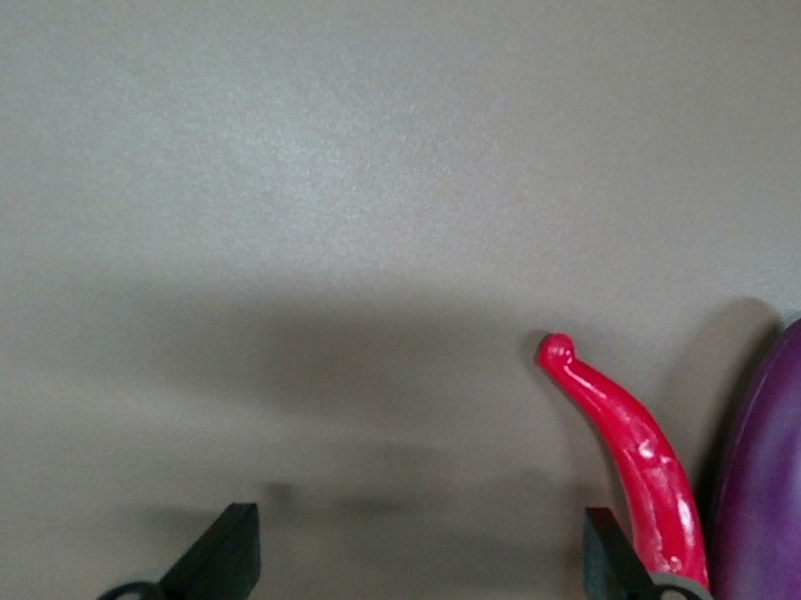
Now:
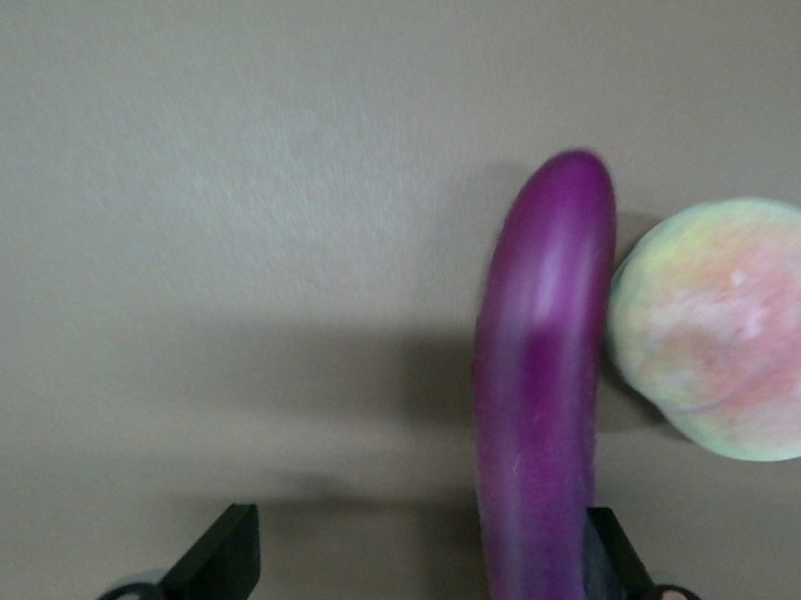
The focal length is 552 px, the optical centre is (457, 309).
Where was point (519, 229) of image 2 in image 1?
[795, 375]
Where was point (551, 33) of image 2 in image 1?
out of view
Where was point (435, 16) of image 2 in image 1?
[712, 136]
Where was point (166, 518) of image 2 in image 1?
out of view
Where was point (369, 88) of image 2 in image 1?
[642, 203]
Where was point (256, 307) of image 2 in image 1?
[503, 417]
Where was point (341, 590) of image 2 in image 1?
out of view
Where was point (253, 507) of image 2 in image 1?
on the gripper
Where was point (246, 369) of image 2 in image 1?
[484, 480]
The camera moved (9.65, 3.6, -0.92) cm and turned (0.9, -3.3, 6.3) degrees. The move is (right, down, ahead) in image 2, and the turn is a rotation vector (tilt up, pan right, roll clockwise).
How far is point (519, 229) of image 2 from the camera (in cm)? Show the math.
In image 1: (795, 375)
Lens distortion: small
With the camera's turn undone = (795, 375) rotated by (-0.9, 3.3, -6.3) degrees = (847, 346)
Disparity in x = 847 - 519 = 328 px
Pixels from centre = 847 - 457 = 390 px
Depth = (focal length * move right - pixels from centre * move ahead) / disparity = (552 * 9.65 - 390 * (-0.92)) / 328 = (5326.8 - (-358.8)) / 328 = 5685.6 / 328 = 17.3 cm
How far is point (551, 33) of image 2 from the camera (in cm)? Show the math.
In image 1: out of view, so can't triangulate
Estimated depth ~ 19.4 cm
